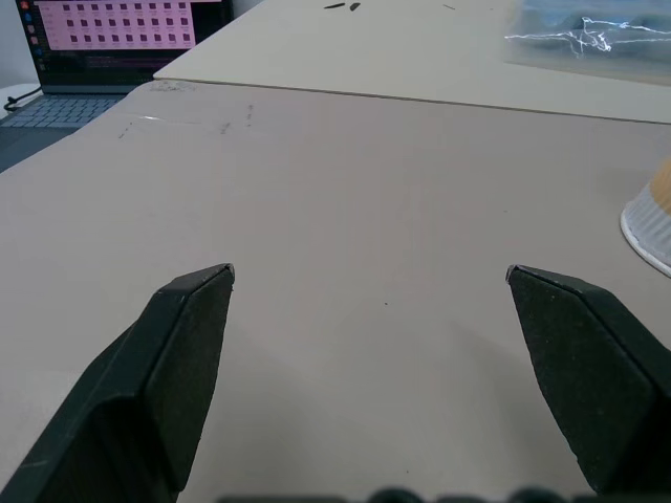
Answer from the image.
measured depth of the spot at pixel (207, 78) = 0.330 m.
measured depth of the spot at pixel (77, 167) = 0.228 m.
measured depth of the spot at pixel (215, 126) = 0.265 m.
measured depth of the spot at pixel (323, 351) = 0.129 m.
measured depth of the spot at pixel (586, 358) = 0.071 m.
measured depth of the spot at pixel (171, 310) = 0.070 m.
